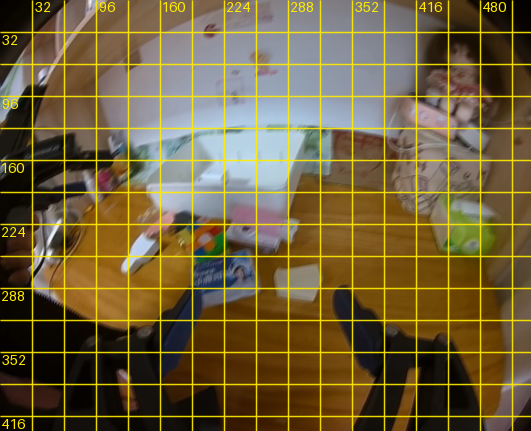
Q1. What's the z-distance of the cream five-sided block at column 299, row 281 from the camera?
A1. 25.3cm.

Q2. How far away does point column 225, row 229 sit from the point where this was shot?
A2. 36.9cm.

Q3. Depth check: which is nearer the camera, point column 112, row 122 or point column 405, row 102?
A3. Point column 405, row 102.

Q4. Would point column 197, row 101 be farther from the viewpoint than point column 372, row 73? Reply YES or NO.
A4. YES.

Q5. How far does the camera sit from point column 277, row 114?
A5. 42.3cm.

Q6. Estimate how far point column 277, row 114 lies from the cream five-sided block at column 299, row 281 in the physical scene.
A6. 38.3cm.

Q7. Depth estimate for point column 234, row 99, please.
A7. 41.8cm.

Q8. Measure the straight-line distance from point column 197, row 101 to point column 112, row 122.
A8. 42.8cm.

